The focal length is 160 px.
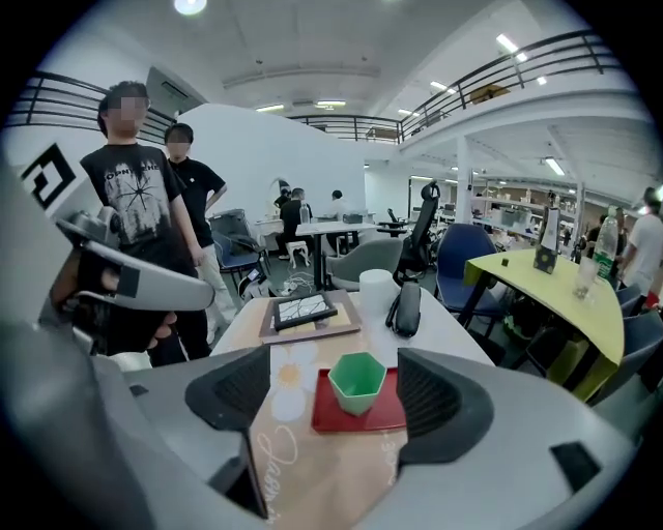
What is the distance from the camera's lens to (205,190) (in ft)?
3.08

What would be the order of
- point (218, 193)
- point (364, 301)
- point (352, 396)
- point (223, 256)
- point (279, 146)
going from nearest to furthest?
point (352, 396)
point (364, 301)
point (218, 193)
point (223, 256)
point (279, 146)

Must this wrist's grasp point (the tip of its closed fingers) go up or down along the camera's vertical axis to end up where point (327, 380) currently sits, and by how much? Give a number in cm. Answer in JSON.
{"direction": "down", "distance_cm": 13.9}

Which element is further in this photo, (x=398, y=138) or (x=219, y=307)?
(x=398, y=138)

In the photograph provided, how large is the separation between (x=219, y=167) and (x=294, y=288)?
2479 millimetres

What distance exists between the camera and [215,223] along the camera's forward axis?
2000 mm

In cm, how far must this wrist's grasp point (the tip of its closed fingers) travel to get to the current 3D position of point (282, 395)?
21.1

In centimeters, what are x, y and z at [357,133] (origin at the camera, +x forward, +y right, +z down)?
(351.1, 74.3, -386.0)

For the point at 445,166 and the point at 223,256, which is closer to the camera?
the point at 223,256

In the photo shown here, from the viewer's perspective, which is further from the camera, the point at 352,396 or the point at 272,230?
the point at 272,230

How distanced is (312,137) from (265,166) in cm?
100.5

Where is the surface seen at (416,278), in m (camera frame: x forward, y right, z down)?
(1.715, 1.012, 0.095)

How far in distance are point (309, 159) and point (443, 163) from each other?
13.545 ft

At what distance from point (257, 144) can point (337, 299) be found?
10.153ft

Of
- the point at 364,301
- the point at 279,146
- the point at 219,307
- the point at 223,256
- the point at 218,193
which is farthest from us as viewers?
the point at 279,146

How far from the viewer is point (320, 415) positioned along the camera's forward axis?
186mm

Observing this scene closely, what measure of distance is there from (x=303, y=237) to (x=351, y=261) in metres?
1.77

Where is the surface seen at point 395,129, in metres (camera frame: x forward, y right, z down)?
(3.518, 1.892, -4.187)

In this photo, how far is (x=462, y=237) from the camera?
850 mm

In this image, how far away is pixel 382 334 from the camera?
1.103 ft

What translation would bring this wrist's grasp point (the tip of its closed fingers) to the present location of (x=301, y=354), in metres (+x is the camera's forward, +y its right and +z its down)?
(0.198, -0.055, 0.123)

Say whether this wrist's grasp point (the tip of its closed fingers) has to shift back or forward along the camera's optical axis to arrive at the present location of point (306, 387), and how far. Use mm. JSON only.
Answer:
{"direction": "forward", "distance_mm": 128}

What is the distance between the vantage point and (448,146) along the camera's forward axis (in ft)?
8.11

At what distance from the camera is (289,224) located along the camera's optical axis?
2225 mm

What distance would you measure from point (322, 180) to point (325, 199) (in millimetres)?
353

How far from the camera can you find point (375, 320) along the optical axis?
1.253ft

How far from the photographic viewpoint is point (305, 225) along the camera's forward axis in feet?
4.22
